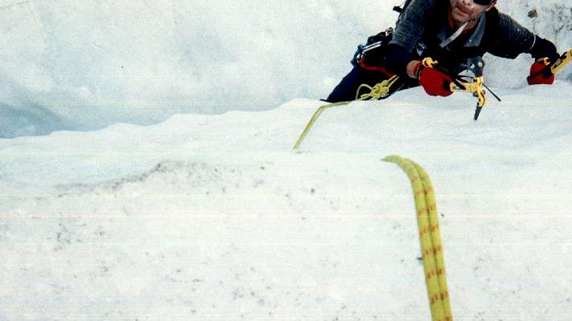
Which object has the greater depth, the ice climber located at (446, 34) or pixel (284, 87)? Pixel (284, 87).
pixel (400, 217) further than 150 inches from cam No.
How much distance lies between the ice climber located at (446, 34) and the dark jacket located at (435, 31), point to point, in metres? About 0.049 metres.
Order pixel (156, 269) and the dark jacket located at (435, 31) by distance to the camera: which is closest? Pixel (156, 269).
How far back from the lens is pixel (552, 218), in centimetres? About 164.2 centimetres.
